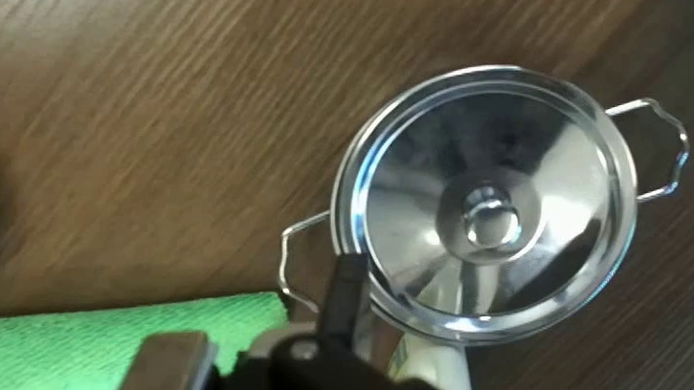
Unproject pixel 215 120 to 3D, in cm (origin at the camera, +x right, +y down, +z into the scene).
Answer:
(-4.6, -2.7, 26.3)

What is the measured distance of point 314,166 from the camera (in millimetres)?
268

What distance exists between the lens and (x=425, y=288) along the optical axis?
0.255 m

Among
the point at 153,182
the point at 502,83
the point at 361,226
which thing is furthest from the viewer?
the point at 153,182

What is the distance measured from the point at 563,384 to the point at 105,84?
220 millimetres

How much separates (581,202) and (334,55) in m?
0.101

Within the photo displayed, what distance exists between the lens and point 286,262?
284 mm

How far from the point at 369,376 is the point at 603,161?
0.492 ft

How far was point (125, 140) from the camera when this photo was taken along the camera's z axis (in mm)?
268

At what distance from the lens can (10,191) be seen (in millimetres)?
278

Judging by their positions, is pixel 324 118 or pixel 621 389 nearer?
pixel 324 118

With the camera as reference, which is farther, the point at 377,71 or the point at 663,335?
the point at 663,335

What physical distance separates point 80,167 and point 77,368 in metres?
0.075

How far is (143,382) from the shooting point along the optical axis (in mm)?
107

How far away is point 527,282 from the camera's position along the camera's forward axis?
253mm

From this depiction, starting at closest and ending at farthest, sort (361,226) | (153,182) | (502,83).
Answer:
1. (502,83)
2. (361,226)
3. (153,182)

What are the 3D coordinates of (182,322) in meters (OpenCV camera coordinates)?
(-0.062, 0.049, 0.282)

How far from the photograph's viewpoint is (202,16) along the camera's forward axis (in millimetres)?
249

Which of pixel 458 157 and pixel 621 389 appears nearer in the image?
pixel 458 157

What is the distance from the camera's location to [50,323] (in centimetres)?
28.4

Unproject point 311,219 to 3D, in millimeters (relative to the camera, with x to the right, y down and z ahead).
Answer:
(-13, 9, 273)

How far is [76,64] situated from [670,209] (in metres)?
0.226

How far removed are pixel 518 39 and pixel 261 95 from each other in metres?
0.094
